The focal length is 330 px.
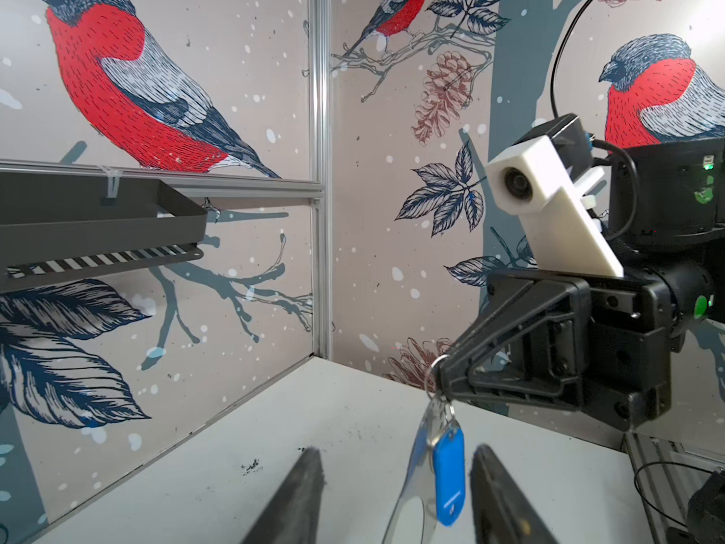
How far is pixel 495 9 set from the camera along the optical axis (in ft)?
1.886

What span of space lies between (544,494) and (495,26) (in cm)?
74.3

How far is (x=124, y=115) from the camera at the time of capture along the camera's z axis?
0.519 m

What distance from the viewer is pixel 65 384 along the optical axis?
1.650ft

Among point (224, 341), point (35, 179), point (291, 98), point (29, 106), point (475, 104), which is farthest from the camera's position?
point (291, 98)

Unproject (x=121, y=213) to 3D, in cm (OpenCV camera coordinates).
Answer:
(-32.4, -7.5, 48.7)

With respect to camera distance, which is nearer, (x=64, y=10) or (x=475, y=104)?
(x=64, y=10)

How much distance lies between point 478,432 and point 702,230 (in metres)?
0.533

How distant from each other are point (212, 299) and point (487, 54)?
68.1cm

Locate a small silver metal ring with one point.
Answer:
(429,379)

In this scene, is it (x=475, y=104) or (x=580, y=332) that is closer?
(x=580, y=332)

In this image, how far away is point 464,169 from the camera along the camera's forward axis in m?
0.660

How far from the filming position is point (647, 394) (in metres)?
0.147

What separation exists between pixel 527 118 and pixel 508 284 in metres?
0.518

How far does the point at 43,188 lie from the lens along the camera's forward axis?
16.17 inches

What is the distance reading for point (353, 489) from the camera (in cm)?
50.5

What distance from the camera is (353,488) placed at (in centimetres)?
50.7

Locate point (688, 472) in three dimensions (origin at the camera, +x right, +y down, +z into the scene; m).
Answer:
(0.551, 0.316, 0.508)
